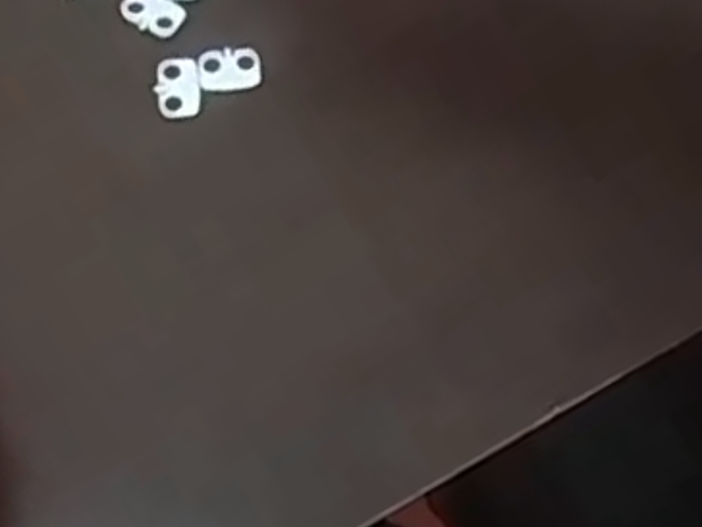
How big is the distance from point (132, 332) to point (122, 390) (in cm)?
3.3

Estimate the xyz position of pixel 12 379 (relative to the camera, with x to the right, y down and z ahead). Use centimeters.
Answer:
(-18.4, 6.3, 57.8)

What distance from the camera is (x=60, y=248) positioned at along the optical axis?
23.24 inches

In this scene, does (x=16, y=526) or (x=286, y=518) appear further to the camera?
(x=286, y=518)

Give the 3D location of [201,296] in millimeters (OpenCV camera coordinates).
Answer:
(-87, 19, 621)

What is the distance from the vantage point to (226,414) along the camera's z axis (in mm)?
627

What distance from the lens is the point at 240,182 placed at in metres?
0.61

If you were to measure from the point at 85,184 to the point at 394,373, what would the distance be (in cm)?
20.9

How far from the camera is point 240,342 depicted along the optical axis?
24.73 inches

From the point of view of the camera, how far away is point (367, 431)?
640mm

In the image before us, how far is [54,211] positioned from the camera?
1.924 feet

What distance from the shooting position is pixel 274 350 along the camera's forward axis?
63.3cm

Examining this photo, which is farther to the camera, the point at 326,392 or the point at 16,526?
the point at 326,392

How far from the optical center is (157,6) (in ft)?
1.09

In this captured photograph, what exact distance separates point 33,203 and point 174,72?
0.28m

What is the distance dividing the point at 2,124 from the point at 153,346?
147mm

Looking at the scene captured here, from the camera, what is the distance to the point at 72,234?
0.59 metres

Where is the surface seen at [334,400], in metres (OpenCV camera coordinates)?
(-0.010, 0.081, 0.639)

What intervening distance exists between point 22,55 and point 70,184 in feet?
0.24

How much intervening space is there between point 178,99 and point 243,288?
1.006ft
